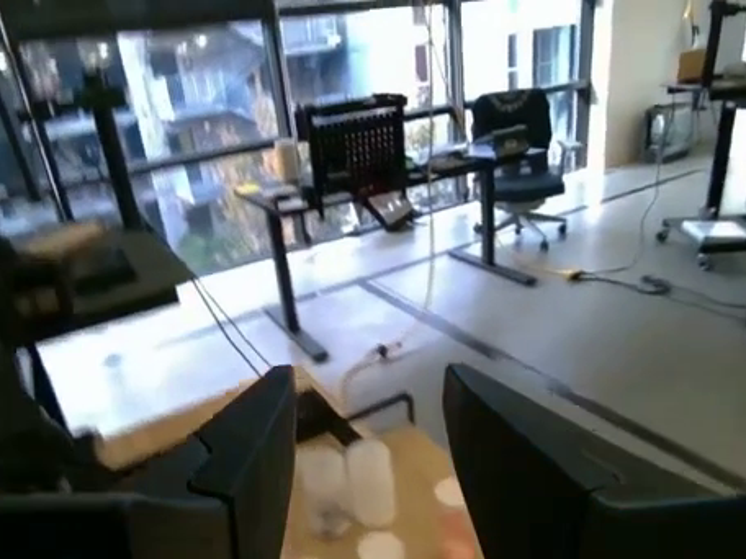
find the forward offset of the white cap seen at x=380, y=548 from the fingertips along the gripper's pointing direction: Around 14.5cm
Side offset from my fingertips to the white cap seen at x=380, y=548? 2.0cm right
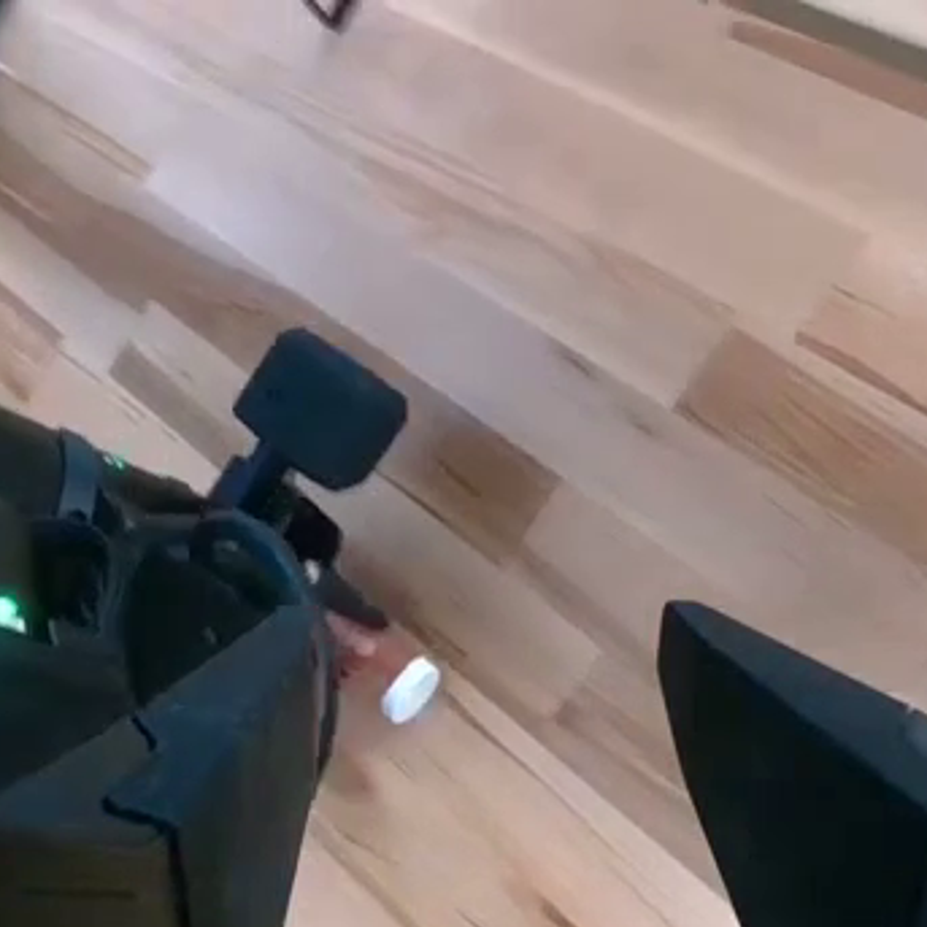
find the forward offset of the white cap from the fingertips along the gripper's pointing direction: Around 20.3cm
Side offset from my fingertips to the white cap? 1.5cm left
